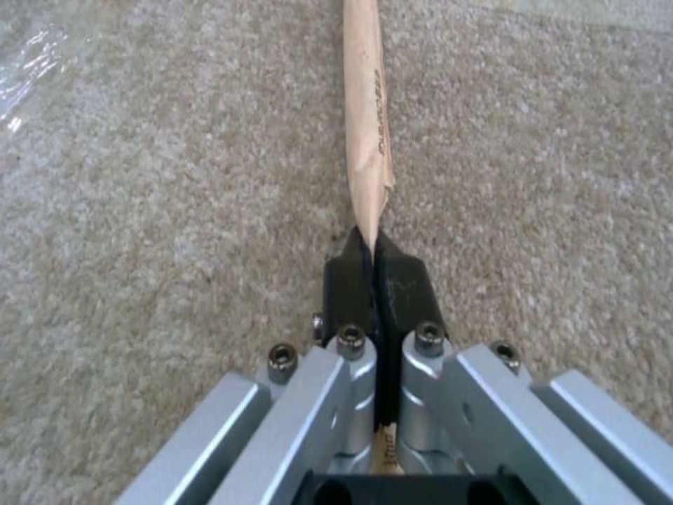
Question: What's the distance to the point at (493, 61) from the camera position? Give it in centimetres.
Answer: 17.2 cm.

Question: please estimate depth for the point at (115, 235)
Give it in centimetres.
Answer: 13.0 cm.

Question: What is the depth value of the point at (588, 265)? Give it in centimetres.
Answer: 12.6 cm.

